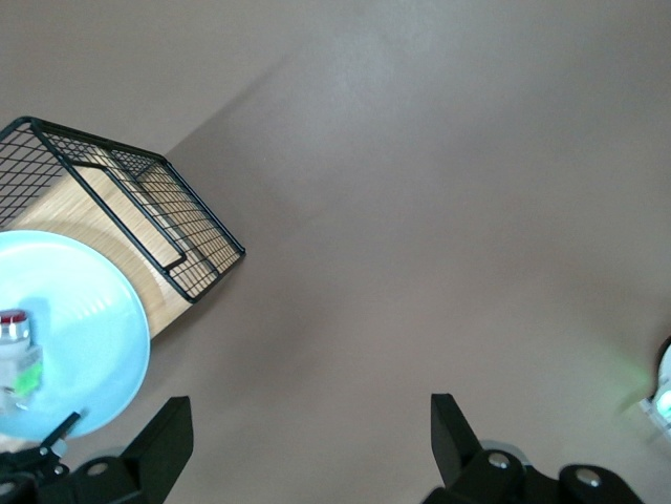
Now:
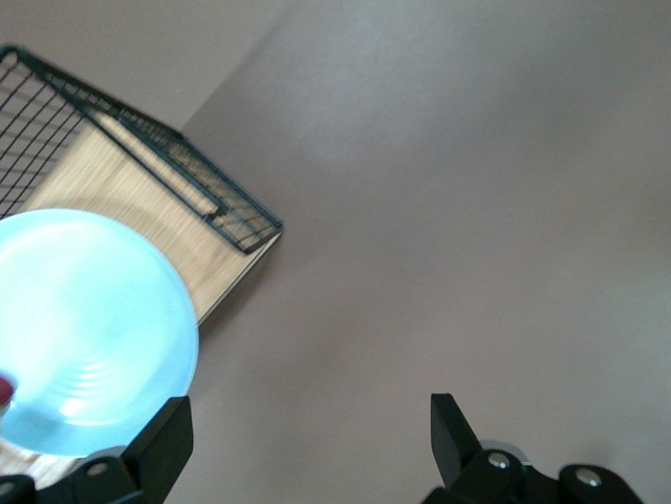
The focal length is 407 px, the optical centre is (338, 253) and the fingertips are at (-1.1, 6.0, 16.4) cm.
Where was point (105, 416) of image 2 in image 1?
[63, 406]
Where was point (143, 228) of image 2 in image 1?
[115, 254]
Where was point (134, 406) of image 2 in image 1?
[88, 402]
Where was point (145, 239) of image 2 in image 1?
[113, 265]
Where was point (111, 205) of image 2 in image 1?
[91, 231]
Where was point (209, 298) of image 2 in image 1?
[164, 320]
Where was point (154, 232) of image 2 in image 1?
[125, 259]
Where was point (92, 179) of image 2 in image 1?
[78, 206]
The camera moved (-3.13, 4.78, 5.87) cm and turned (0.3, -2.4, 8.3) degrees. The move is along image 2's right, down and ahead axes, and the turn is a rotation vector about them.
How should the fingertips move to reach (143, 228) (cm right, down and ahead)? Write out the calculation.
Same point in image 1: (115, 254)
Lens distortion: small
Without the rotation = (115, 254) rotated by (-0.3, 2.4, -8.3) degrees = (139, 286)
Disparity in y = 286 - 228 = 58 px
Pixels from centre = 286 - 253 = 33 px
Depth = (focal length * move down - pixels from centre * move ahead) / disparity = (407 * 4.78 - 33 * 5.87) / 58 = (1945.46 - 193.71) / 58 = 1751.75 / 58 = 30.2 cm
Right of the camera = (x - centre x) * depth / focal length = (143 - 338) * 30.2 / 407 = -14.5 cm
Down from the camera = (y - centre y) * depth / focal length = (228 - 253) * 30.2 / 407 = -1.9 cm
Offset = (right, down, depth) - fingertips = (-14.5, -1.9, 30.2) - (-1.1, 6.0, 16.4) = (-13.4, -7.9, 13.8) cm
Would closing now pinch that exact spot? no
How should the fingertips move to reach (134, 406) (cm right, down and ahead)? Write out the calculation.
Same point in image 1: (88, 402)
Lens distortion: small
Without the rotation = (88, 402) rotated by (-0.3, 2.4, -8.3) degrees = (134, 434)
Disparity in y = 434 - 406 = 28 px
Pixels from centre = 434 - 253 = 181 px
Depth = (focal length * move down - pixels from centre * move ahead) / disparity = (407 * 4.78 - 181 * 5.87) / 28 = (1945.46 - 1062.47) / 28 = 882.99 / 28 = 31.5 cm
Right of the camera ≈ -15.9 cm
Down from the camera ≈ 12.0 cm
Offset = (right, down, depth) - fingertips = (-15.9, 12.0, 31.5) - (-1.1, 6.0, 16.4) = (-14.8, 6.0, 15.1) cm
Would closing now pinch that exact spot? no
